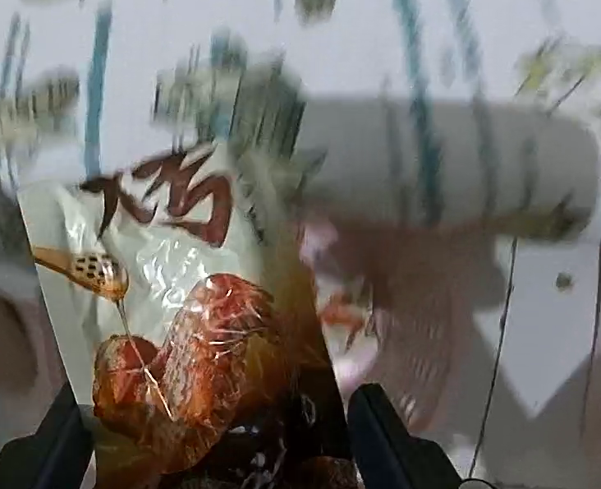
Seen from the camera, point (100, 446) lies at a depth of 100 mm.
The depth of point (111, 189) is 118 mm.
Relative to the camera, point (110, 18) sits at a depth of 161 mm.
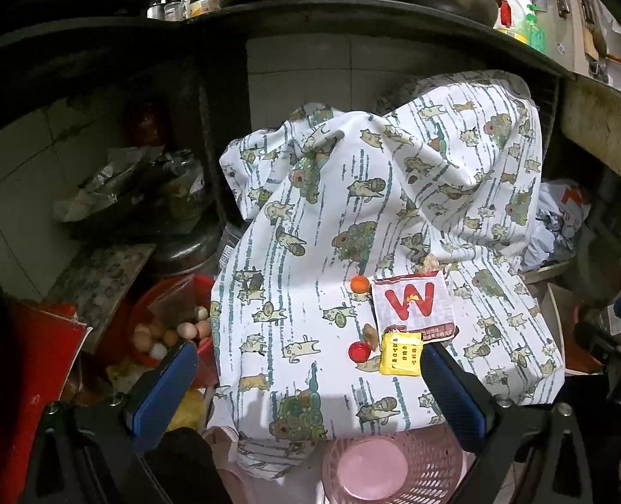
Seen from the camera, point (85, 200) lies at a depth of 391 mm.
The depth of point (313, 116) is 480 mm.
Relative to the camera, point (381, 115) sits at a depth of 613 mm.
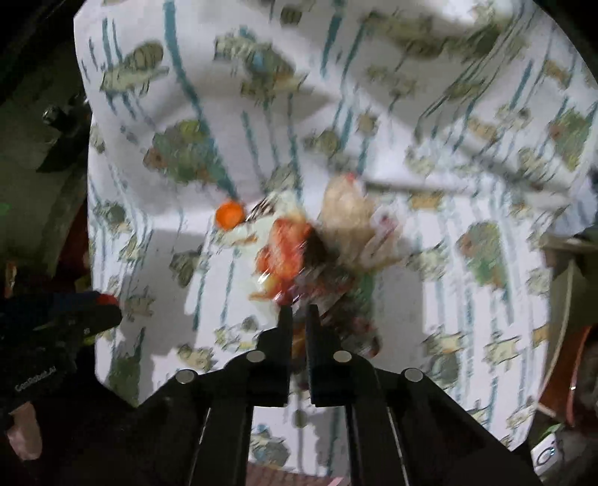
Seen from the camera, point (473, 314) lies at a depth of 158 mm.
The depth of point (226, 211) is 224 mm.
Relative to the camera, point (269, 55) sits at a depth of 96 mm.
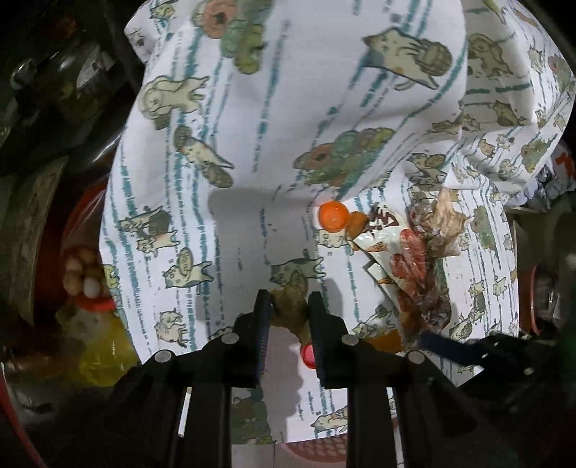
Seen from the camera, point (203, 98) lies at a depth of 105 mm.
The depth of point (100, 219) is 275 mm.
Relative to the camera, point (288, 404) sits at a depth of 167 mm.
